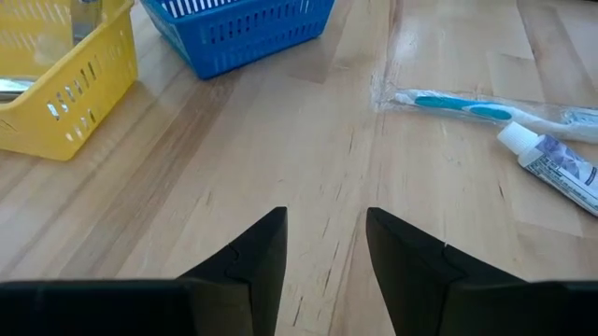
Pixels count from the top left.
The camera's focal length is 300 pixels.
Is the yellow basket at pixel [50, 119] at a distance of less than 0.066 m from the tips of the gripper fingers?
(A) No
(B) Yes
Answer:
A
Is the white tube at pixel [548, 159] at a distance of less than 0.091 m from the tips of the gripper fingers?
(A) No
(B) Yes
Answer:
A
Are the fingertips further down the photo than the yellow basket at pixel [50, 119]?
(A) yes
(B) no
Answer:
A
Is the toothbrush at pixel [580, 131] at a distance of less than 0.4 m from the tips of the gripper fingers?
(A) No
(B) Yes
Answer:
B
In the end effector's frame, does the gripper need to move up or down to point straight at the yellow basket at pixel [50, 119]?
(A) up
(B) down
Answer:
A
